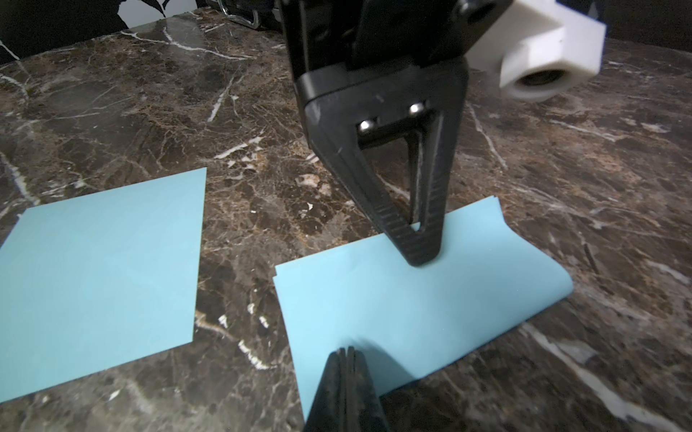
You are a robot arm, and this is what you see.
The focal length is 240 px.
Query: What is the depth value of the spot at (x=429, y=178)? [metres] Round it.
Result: 0.11
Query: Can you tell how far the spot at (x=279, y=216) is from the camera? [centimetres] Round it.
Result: 15
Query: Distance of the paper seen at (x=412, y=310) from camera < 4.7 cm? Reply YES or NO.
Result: NO.
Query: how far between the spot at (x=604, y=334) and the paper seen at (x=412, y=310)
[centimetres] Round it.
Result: 8
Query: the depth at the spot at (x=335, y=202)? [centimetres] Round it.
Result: 15
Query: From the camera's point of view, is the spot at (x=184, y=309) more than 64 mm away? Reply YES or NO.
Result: YES.
